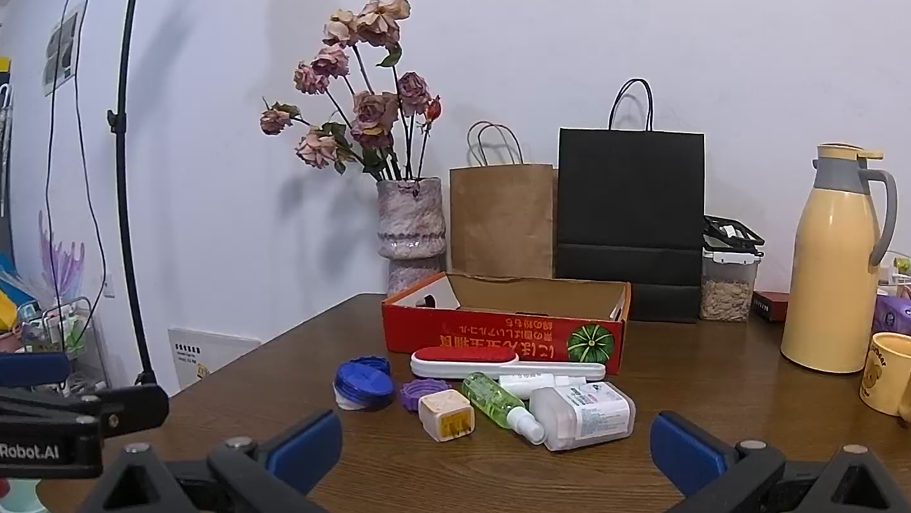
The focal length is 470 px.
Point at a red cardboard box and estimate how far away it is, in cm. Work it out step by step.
Position in the image: (568, 320)
Edge pixels: (382, 306), (624, 328)
Apparent size = √((624 - 382)² + (328 - 306)²) = 243 px
Physical size ≈ 32.6 cm
Distance from the camera = focal length × physical size / apparent size = 470 × 32.6 / 243 = 63.1 cm
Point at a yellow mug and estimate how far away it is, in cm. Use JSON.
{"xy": [897, 383], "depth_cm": 39.8}
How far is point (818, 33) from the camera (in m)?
0.688
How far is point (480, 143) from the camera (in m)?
0.908
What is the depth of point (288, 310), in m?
1.113
